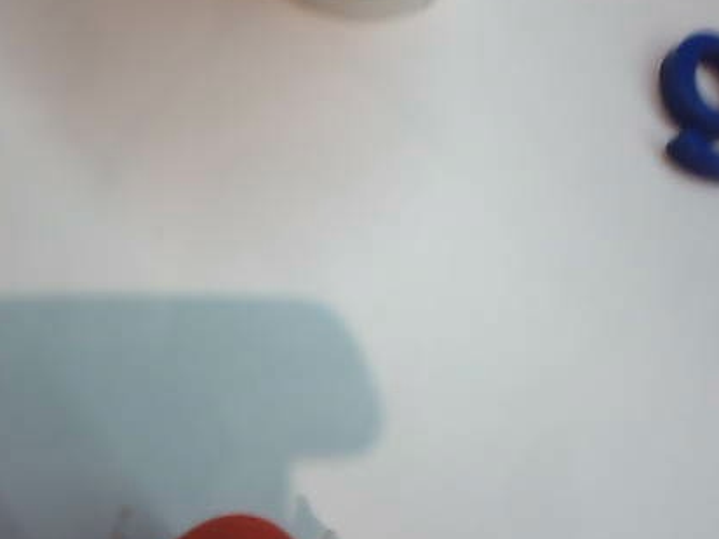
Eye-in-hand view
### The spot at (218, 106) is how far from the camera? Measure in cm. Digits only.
14.9

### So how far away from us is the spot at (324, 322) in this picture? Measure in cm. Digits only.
14.1

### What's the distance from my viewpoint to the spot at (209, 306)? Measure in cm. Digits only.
13.7

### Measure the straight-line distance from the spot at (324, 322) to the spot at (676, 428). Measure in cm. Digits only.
6.7

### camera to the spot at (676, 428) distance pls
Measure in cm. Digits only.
14.9

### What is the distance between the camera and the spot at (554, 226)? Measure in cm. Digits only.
15.6

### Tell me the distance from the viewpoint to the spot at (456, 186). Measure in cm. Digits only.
15.4

